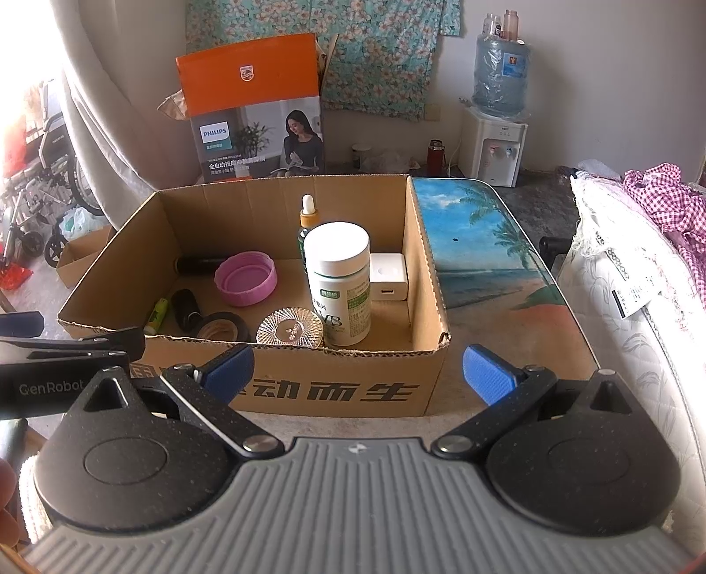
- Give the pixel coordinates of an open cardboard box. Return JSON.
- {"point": [388, 389]}
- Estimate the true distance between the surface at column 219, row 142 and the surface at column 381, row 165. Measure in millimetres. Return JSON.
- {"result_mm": 916}
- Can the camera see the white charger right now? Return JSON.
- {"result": true}
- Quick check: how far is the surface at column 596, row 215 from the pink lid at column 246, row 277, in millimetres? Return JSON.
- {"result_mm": 564}
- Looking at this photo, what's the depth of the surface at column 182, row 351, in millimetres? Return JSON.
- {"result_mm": 196}
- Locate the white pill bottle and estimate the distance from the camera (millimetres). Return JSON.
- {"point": [339, 282], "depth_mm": 261}
